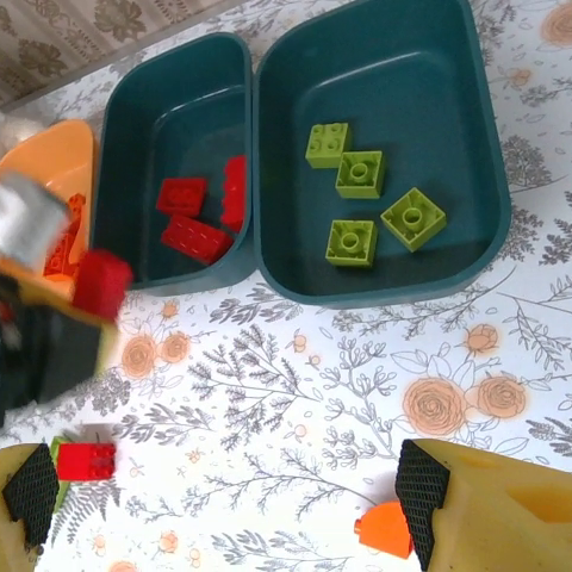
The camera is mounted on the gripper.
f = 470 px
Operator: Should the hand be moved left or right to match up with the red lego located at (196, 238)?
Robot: Left
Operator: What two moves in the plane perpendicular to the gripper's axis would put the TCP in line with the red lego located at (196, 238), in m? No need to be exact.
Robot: Left 0.02 m, then down 0.07 m
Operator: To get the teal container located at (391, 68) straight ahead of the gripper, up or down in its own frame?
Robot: Up
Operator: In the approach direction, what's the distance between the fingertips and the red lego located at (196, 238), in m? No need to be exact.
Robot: 0.34 m
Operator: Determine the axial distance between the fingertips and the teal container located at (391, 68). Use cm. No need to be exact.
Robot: 37 cm
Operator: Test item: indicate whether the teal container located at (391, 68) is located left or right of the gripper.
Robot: Right
